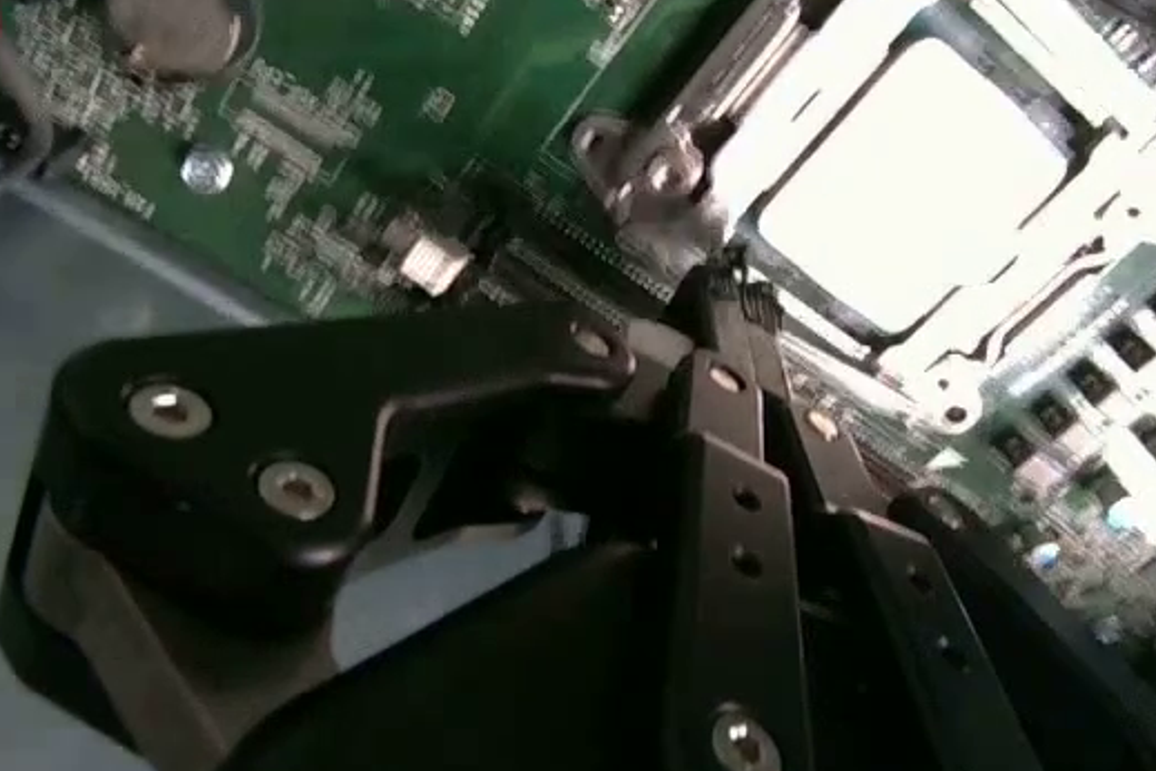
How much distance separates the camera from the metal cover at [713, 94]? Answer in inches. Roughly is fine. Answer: about 6 in
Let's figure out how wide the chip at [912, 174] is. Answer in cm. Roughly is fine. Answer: about 4 cm
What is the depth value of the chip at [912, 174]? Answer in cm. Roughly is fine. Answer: about 15 cm
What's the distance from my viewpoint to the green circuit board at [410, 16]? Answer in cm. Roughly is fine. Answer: about 14 cm
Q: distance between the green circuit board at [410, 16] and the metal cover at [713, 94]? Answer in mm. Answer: about 51 mm
